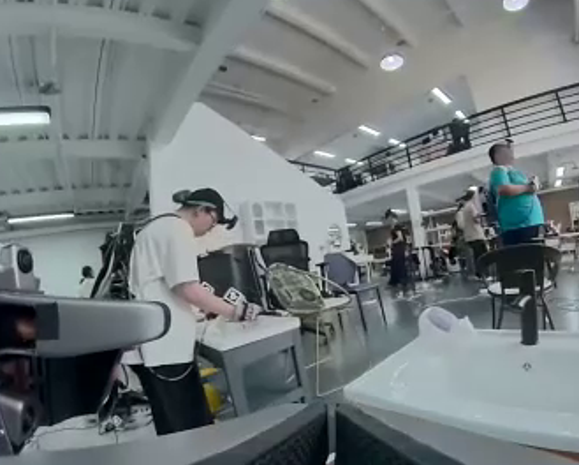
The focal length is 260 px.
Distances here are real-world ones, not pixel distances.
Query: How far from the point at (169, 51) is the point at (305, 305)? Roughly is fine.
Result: about 231cm
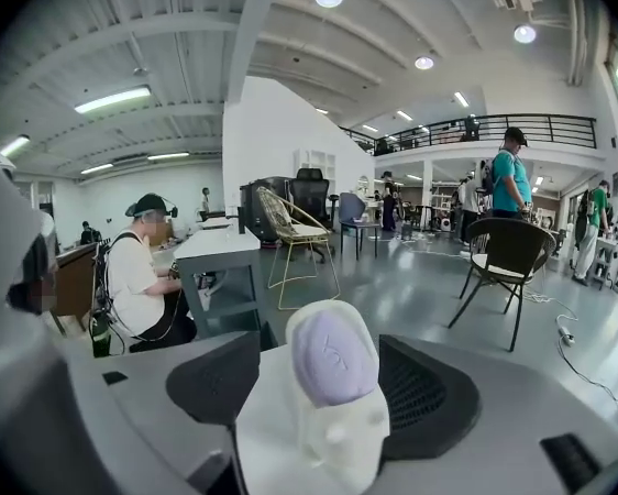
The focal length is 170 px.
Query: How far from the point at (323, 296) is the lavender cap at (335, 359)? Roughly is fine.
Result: about 112cm
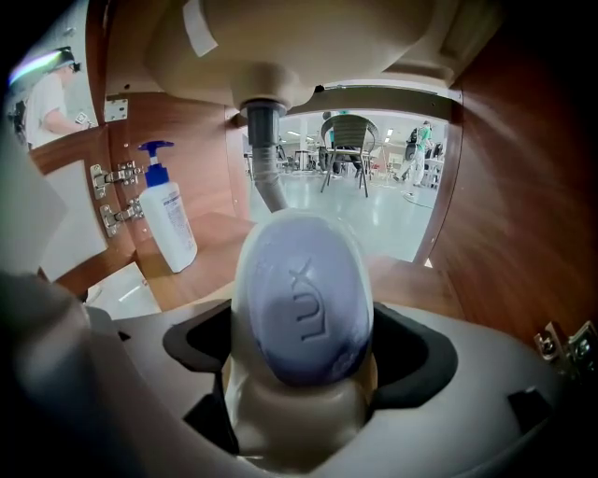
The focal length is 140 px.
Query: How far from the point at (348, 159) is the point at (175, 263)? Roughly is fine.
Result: about 138cm
